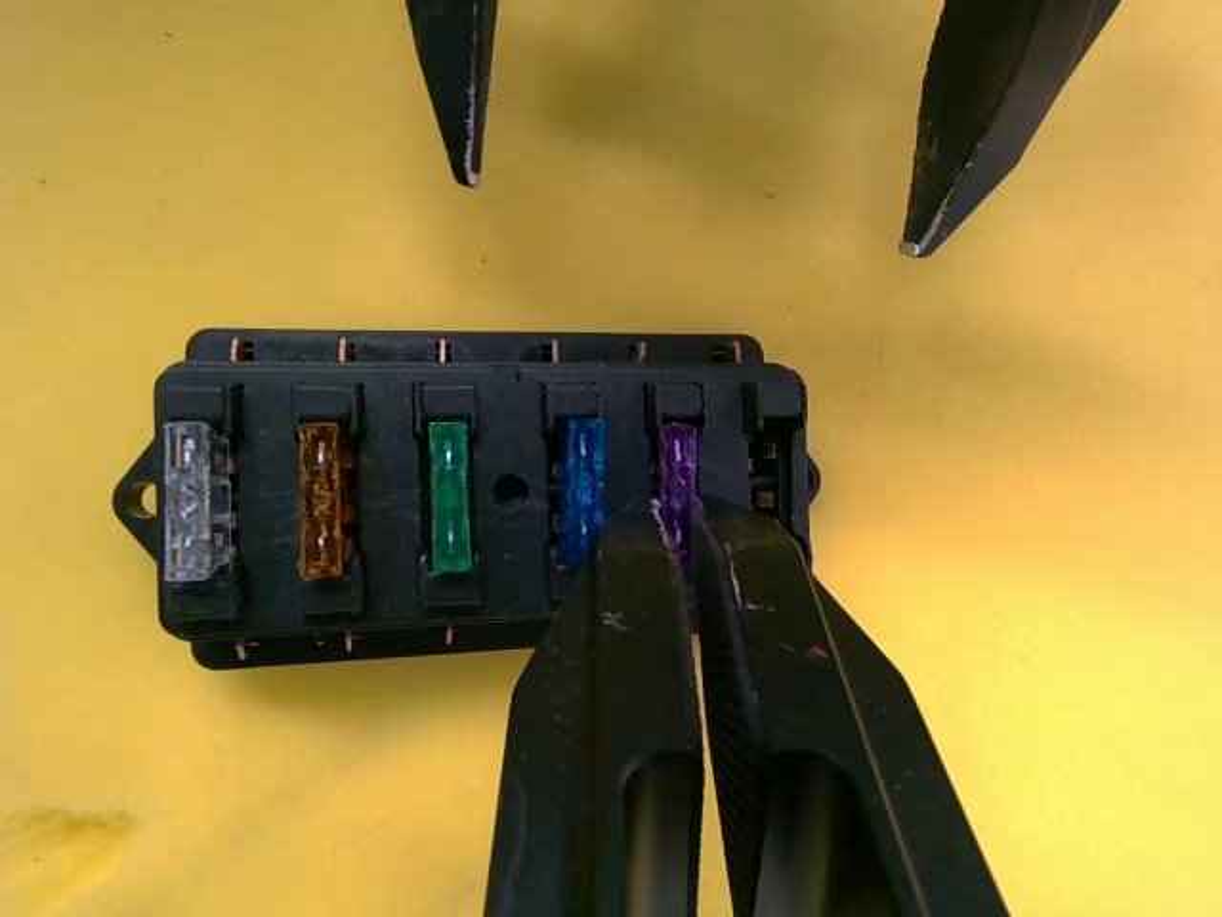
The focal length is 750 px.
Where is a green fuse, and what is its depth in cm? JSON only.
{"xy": [447, 438], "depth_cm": 10.9}
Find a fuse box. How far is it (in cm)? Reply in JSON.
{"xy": [375, 495], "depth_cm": 10.9}
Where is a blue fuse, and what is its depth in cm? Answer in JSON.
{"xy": [583, 447], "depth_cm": 11.2}
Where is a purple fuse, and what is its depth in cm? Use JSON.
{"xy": [676, 438], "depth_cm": 11.3}
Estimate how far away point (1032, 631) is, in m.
0.148
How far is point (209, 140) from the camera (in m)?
0.128
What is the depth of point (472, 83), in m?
0.099
